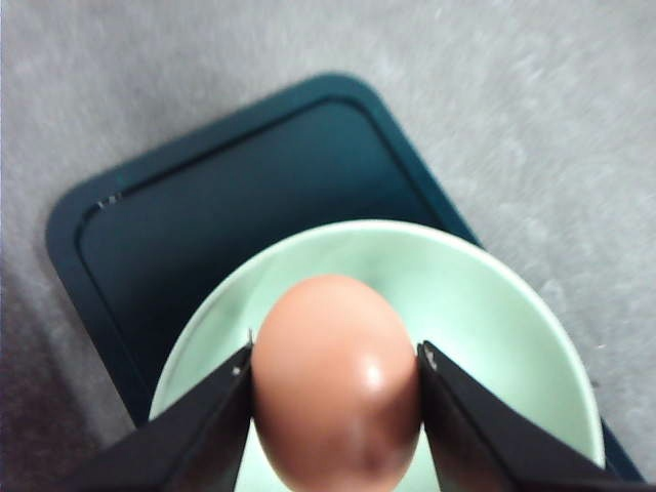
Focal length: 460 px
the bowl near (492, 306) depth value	16.7 centimeters
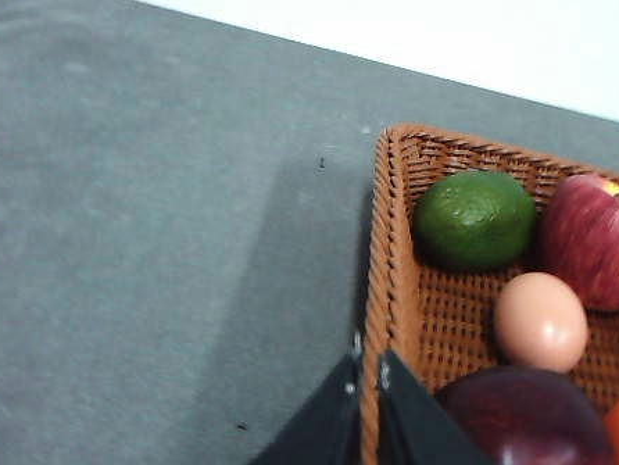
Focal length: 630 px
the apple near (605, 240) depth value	32.2 centimeters
